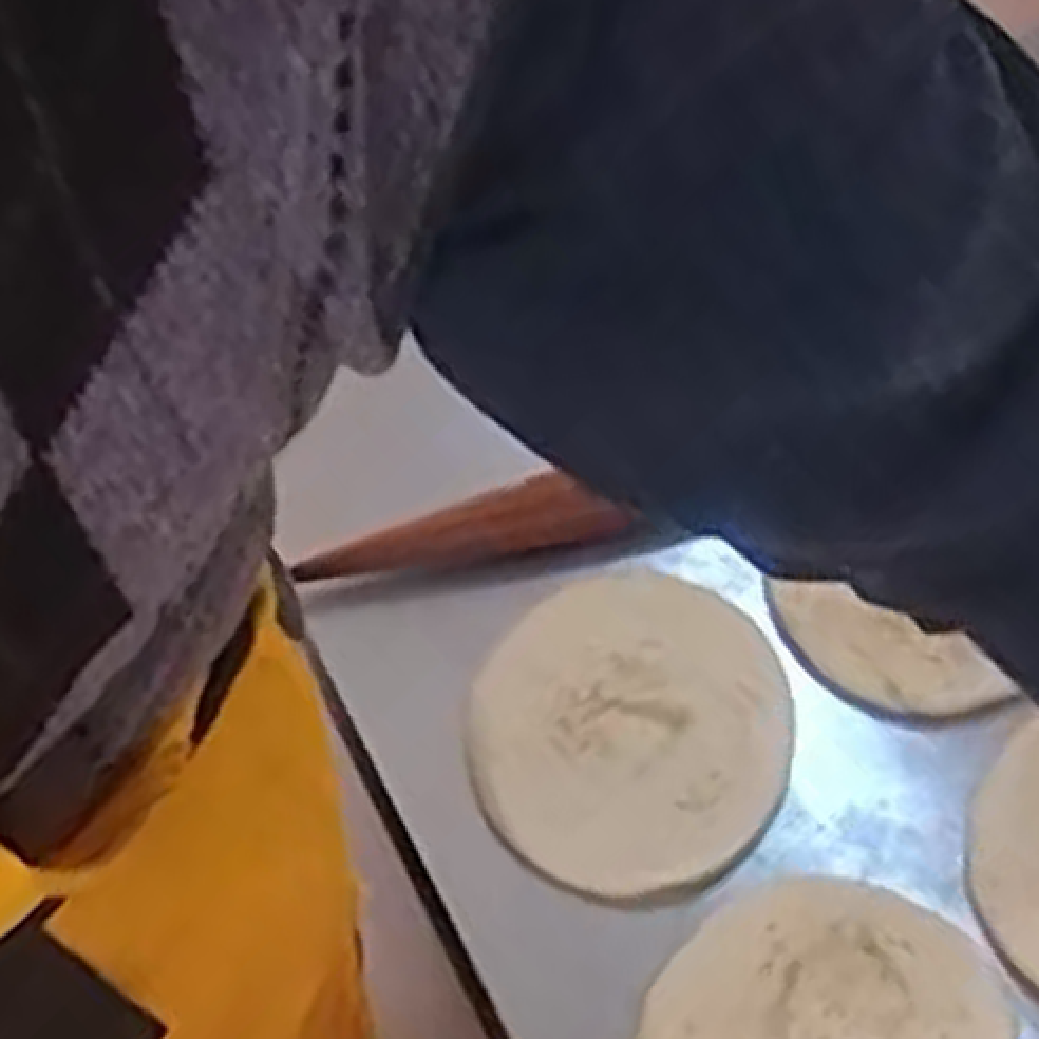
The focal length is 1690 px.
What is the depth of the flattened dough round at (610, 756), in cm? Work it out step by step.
Edges: (624, 563), (624, 908)
Physical size ≈ 13.5 cm
Size in the image = 908 − 563 = 345 px
Depth = focal length × physical size ÷ size in the image = 1690 × 13.5 ÷ 345 = 66.1 cm
